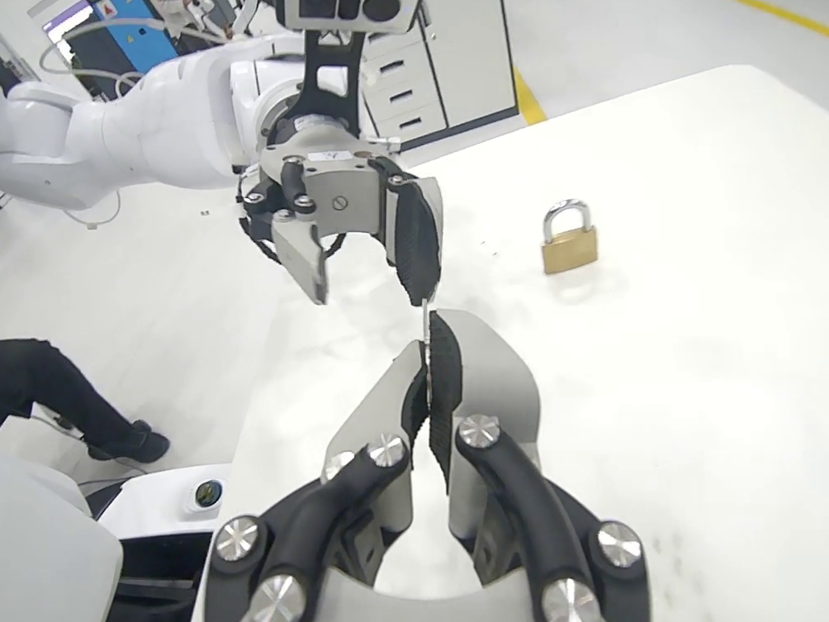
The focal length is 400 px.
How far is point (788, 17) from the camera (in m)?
1.85
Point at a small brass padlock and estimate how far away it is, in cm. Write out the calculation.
Location: (570, 249)
Edge pixels: (544, 238), (596, 233)
Apparent size = √((596 − 544)² + (238 − 233)²) = 52 px
Physical size ≈ 4.1 cm
Distance from the camera = focal length × physical size / apparent size = 400 × 4.1 / 52 = 31.5 cm
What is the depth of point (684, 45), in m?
1.97
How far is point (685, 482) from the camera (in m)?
0.21
